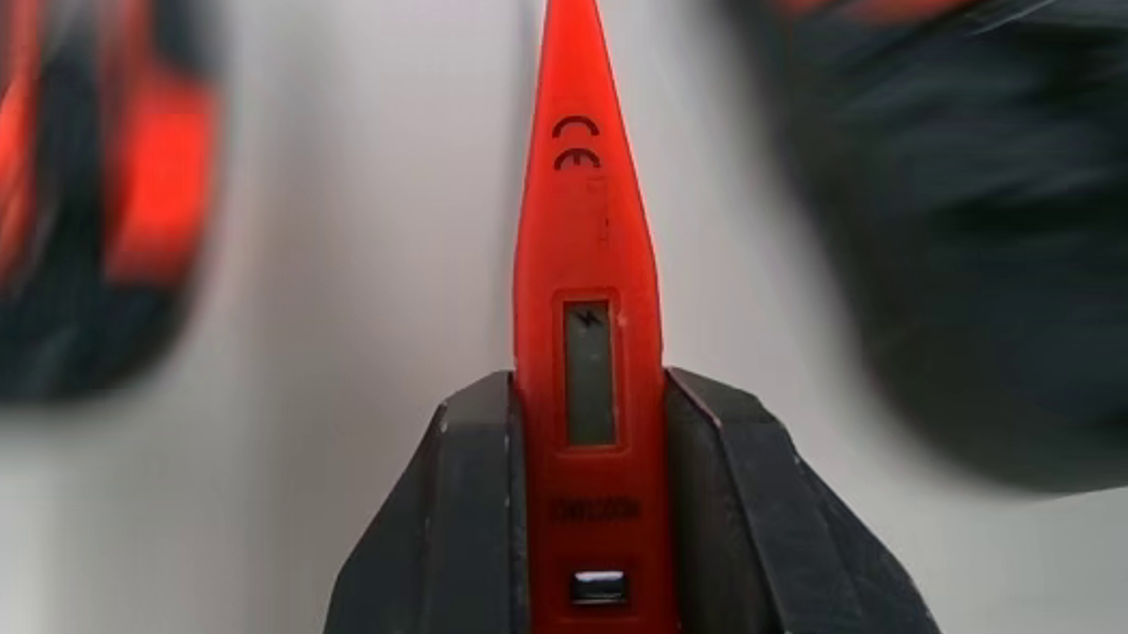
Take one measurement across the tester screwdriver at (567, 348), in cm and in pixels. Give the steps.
True span ≈ 1.5 cm
Endpoints: (517, 351), (661, 345)
Span in the image = √((661 − 517)² + (351 − 345)²) = 144 px
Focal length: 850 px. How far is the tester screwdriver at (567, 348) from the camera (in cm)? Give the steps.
Depth = focal length × true span / span in the image = 850 × 1.5 / 144 = 8.9 cm
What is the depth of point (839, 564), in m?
0.064
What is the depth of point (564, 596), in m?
0.083
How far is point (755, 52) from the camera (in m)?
0.149
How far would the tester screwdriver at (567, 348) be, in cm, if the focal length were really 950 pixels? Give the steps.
Depth = focal length × true span / span in the image = 950 × 1.5 / 144 = 9.9 cm
